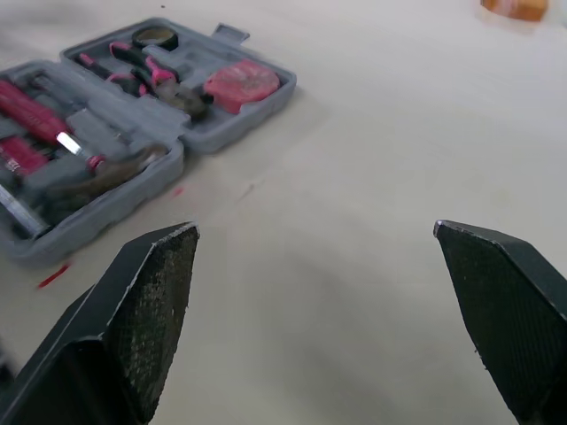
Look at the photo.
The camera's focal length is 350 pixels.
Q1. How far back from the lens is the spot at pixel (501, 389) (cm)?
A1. ~7.2 cm.

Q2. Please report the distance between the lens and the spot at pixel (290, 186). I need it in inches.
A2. ~9.4 in.

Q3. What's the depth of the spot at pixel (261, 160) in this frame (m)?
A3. ~0.253 m.

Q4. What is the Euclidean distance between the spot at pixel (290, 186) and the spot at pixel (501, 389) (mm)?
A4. ~180 mm.

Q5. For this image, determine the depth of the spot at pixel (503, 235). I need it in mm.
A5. ~79 mm.

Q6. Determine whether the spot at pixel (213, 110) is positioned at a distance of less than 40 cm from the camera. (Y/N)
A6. Y.

